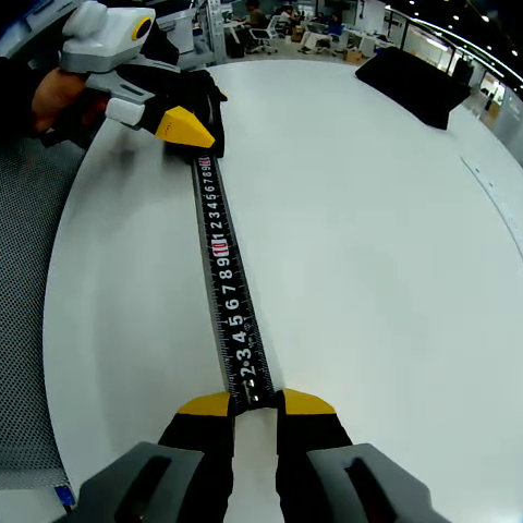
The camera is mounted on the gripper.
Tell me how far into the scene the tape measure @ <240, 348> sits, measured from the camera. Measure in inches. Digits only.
4.6
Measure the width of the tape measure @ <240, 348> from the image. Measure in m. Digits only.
0.024
